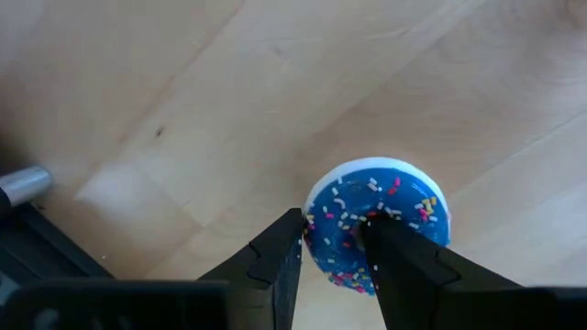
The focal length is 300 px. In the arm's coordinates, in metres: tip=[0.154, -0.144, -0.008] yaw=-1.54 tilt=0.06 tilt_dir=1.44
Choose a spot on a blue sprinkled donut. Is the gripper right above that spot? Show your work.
Blue sprinkled donut: pixel (376, 184)
Going straight down, the gripper lands at: (323, 220)
Error right in the image ≈ 0.015 m
Error up in the image ≈ 0.022 m
Image right, in the arm's axes = (cos(yaw), sin(yaw)) = (cos(-1.54), sin(-1.54)) = (0.031, -1.000)
Image up, in the arm's axes = (-sin(yaw), cos(yaw)) = (1.000, 0.031)
Move = error right * image right + error up * image up = 0.015 * (0.031, -1.000) + 0.022 * (1.000, 0.031) = (0.022, -0.014) m
New position = tip + move = (0.154, -0.144) + (0.022, -0.014) = (0.176, -0.158) m
Distance to move = sqrt(0.022^2 + (-0.014)^2) = 0.026 m
Lined up (within 0.02 m)? 0.026 >= 0.02, so no
